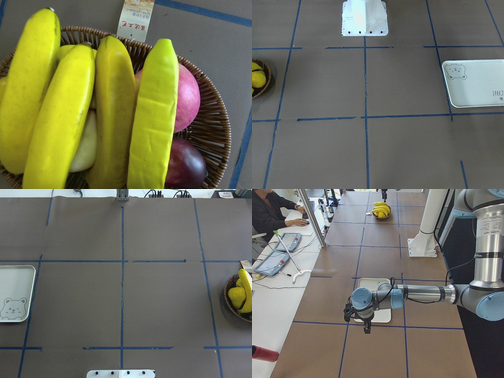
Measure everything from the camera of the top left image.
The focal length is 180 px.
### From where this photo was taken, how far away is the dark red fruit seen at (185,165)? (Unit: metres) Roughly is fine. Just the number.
0.20

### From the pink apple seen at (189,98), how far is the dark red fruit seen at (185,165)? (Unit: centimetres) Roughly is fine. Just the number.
8

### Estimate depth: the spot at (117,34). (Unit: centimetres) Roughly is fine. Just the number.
26

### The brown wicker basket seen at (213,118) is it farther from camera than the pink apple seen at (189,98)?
Yes

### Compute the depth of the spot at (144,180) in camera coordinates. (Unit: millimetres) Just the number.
149

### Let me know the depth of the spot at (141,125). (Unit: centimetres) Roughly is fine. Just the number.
15

